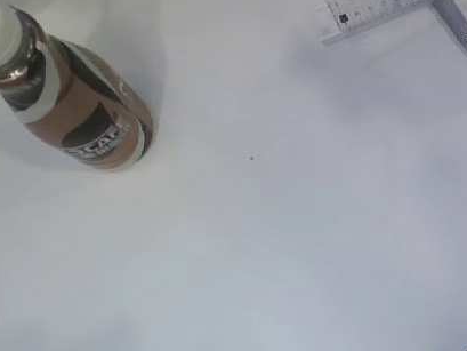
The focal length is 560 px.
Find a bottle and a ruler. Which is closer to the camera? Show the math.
Bottle: at (65, 93), depth ~ 28.2 cm
Ruler: at (349, 15), depth ~ 39.7 cm
Comparison: 28.2 < 39.7
Closer: bottle
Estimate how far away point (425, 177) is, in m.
0.387
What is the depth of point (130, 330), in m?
0.382
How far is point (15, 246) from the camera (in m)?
0.387
